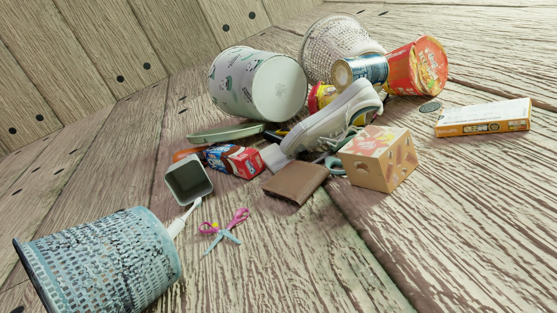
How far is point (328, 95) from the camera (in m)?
0.899
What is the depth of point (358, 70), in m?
0.865
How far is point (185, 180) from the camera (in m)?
0.923
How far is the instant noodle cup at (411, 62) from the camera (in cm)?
94.0
